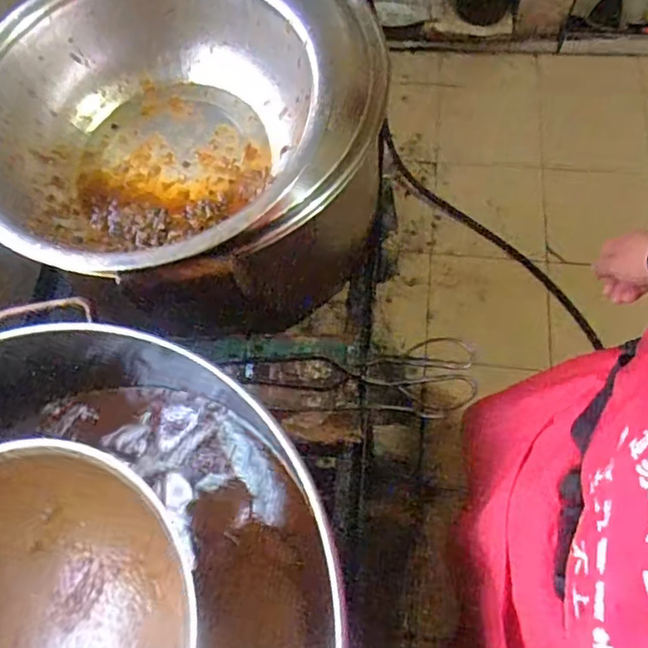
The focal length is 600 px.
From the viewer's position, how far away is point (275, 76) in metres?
0.598

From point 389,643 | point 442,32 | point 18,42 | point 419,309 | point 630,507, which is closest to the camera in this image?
point 630,507

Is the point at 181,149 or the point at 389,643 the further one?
the point at 389,643

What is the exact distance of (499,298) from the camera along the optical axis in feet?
5.089

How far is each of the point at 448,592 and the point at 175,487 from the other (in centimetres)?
35.5

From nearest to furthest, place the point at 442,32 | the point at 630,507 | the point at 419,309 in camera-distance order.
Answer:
1. the point at 630,507
2. the point at 419,309
3. the point at 442,32

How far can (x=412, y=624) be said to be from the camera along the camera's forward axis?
2.420ft

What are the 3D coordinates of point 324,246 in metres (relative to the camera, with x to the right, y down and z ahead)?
(0.003, -0.201, 1.538)

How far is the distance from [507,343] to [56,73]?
1177 mm

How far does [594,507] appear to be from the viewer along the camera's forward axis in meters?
0.346

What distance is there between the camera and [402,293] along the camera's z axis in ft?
5.046

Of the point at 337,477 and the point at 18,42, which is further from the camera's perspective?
the point at 337,477

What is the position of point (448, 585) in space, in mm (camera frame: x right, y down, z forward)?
(151, 313, 750)

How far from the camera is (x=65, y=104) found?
623mm

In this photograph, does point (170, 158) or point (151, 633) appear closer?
point (151, 633)

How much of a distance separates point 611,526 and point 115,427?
522 mm

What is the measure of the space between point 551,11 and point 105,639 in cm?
188.1

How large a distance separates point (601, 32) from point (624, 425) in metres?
1.946

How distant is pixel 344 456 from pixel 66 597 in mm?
337

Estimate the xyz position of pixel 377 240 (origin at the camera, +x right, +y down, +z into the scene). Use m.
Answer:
(0.141, -0.221, 1.572)

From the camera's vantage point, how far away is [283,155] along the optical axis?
1.944ft

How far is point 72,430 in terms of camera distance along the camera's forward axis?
2.212 ft

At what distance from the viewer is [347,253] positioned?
1552mm
